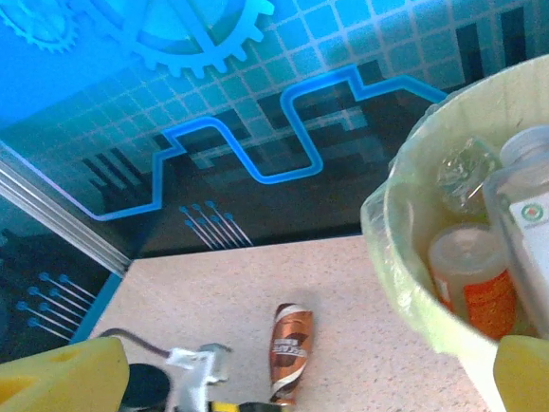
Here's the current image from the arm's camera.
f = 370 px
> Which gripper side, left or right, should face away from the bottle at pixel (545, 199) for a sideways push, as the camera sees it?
left
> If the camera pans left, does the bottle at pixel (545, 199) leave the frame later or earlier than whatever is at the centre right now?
earlier
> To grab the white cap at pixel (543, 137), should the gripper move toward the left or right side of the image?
right
